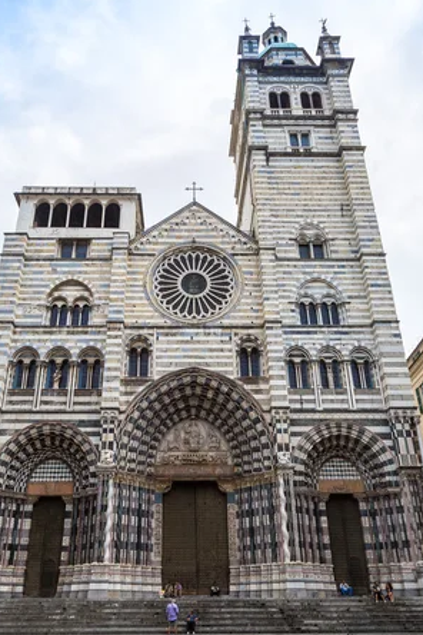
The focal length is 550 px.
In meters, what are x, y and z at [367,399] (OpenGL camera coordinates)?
(6.44, -3.38, -23.01)

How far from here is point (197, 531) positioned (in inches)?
865

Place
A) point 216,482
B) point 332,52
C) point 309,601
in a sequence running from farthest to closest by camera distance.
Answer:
point 332,52 → point 216,482 → point 309,601

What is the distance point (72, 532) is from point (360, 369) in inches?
529

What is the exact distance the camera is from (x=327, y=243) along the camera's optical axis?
88.1 feet

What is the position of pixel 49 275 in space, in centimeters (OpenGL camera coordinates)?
(-762, 198, -2544)

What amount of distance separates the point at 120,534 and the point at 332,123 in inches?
916

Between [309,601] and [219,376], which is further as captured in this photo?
[219,376]

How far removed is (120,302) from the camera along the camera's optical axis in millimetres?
24352

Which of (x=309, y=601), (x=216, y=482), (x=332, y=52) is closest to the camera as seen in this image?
(x=309, y=601)

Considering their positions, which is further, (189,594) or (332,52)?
(332,52)

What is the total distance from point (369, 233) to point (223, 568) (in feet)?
53.5

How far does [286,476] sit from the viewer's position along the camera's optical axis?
20963mm

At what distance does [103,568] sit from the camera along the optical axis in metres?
19.4

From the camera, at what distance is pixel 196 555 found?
71.0ft

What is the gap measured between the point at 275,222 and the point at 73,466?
48.5 ft

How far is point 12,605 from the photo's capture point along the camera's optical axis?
1761cm

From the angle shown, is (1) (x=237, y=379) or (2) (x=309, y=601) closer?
(2) (x=309, y=601)

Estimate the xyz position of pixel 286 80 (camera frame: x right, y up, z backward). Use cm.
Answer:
(434, 1372, -3185)

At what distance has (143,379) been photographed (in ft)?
75.2

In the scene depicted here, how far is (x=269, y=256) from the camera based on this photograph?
25.7 m

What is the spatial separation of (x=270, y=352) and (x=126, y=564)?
9919 mm

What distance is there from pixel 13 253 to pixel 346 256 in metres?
15.8
